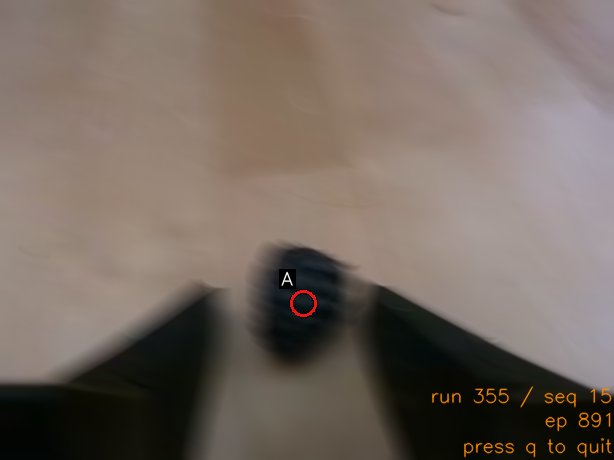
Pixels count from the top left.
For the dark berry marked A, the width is twenty-one millimetres.
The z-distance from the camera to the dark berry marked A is ninety-three millimetres.
